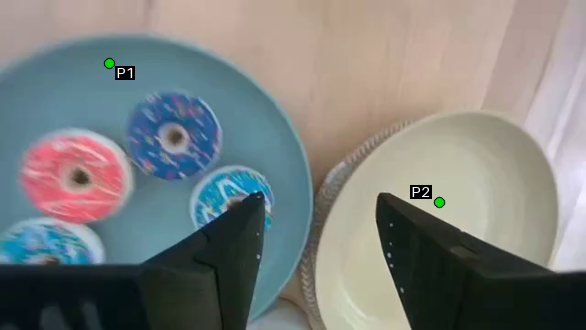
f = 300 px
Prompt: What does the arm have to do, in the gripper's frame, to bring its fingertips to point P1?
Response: 4.0 inches to the left, 2.0 inches up and 2.3 inches forward in the gripper frame.

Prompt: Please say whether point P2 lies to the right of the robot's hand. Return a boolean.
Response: True

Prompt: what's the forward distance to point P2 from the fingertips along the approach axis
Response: It's 4.2 inches.

